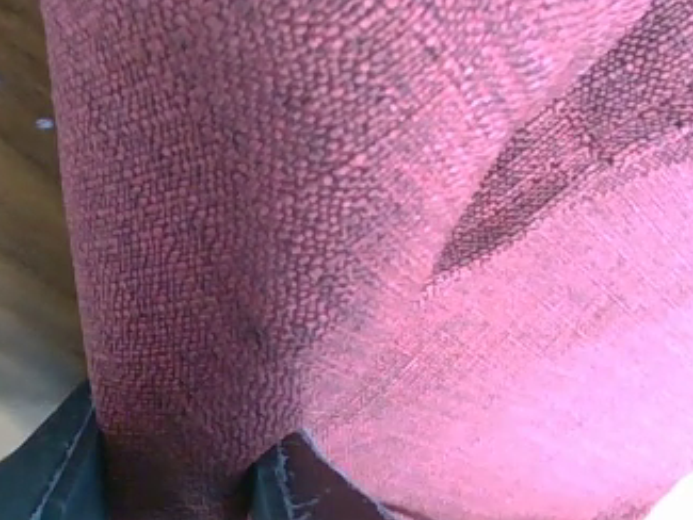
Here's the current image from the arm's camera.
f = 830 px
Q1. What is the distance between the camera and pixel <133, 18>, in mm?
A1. Estimated at 89mm.

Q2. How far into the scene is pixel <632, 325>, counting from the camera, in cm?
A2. It's about 20.3cm away.

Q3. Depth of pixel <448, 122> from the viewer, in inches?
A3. 4.1in or so.

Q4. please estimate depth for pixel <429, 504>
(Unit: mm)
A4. 231mm or so.

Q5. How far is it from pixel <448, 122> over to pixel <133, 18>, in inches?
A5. Around 1.6in, point to point.

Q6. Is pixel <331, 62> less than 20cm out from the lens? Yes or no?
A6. Yes.

